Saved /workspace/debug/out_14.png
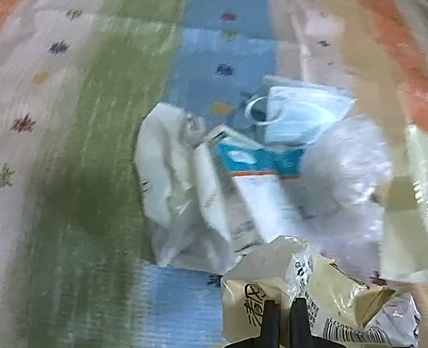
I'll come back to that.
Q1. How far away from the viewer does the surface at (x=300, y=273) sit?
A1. Roughly 12.5 cm

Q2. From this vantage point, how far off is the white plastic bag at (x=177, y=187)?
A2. Roughly 26.3 cm

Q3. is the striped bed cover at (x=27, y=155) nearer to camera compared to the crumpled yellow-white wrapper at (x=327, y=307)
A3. No

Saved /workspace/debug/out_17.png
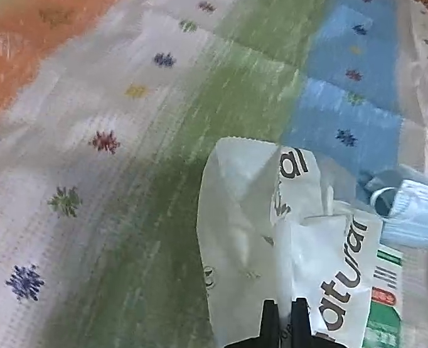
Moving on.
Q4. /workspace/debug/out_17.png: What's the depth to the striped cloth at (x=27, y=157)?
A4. Roughly 24.9 cm

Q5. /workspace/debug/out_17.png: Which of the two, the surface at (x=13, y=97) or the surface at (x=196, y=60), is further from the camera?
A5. The surface at (x=196, y=60)

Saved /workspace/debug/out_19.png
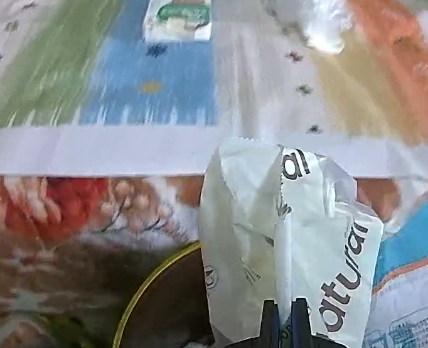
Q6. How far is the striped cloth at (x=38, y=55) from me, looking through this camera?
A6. Roughly 36.4 cm

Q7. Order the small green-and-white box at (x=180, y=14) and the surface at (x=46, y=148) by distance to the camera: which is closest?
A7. The surface at (x=46, y=148)

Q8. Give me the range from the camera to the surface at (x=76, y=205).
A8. Roughly 28.4 cm

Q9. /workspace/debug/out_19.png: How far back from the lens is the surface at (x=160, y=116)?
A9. Roughly 31.6 cm

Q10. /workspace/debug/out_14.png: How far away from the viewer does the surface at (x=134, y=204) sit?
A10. Roughly 29.7 cm

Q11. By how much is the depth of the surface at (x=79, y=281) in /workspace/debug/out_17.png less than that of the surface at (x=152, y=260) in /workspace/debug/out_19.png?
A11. 10.1 cm

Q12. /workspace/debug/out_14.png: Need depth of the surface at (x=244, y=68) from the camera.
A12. Roughly 42.0 cm

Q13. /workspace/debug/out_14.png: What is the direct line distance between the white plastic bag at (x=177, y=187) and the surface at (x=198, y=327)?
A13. Roughly 9.7 cm

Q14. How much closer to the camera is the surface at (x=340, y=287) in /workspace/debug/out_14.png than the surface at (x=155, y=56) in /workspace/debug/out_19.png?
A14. 23.8 cm

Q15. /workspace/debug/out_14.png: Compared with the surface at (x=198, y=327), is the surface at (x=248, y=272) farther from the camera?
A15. No

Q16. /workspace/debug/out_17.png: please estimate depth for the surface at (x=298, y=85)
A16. Roughly 37.1 cm

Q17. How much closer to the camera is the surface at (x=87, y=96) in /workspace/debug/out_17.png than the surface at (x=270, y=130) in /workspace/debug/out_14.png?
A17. 6.0 cm

